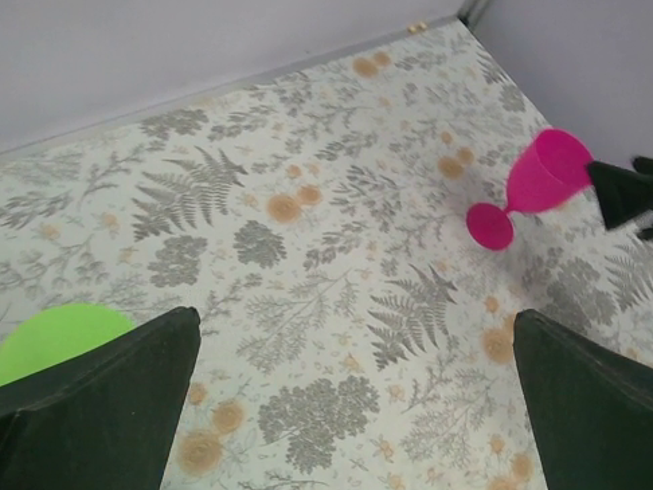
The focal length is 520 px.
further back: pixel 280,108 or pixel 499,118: pixel 499,118
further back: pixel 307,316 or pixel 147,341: pixel 307,316
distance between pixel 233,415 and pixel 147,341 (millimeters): 434
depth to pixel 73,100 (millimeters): 589
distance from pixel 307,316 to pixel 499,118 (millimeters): 481
